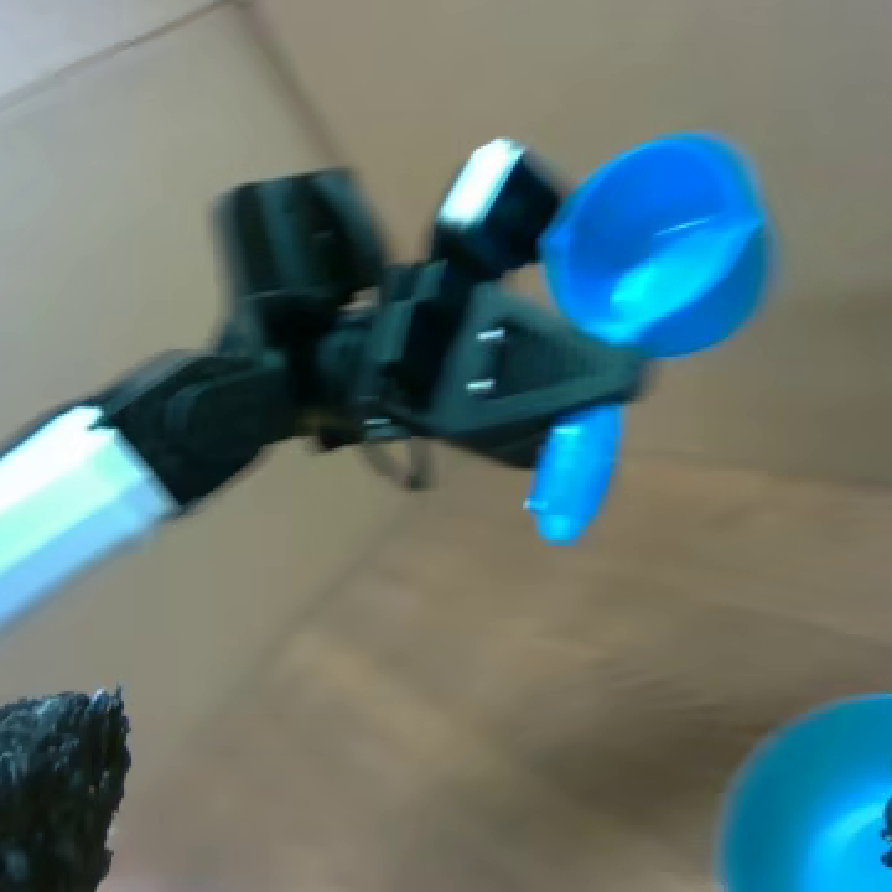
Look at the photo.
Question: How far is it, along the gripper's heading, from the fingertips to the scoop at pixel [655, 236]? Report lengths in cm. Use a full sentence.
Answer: Along the gripper's pointing direction, the scoop at pixel [655, 236] lies ahead of the fingertips by 27.7 centimetres.

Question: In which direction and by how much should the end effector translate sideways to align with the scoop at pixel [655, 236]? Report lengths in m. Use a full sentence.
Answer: The lateral move that lines the hand up with the scoop at pixel [655, 236] is 0.054 metres right.

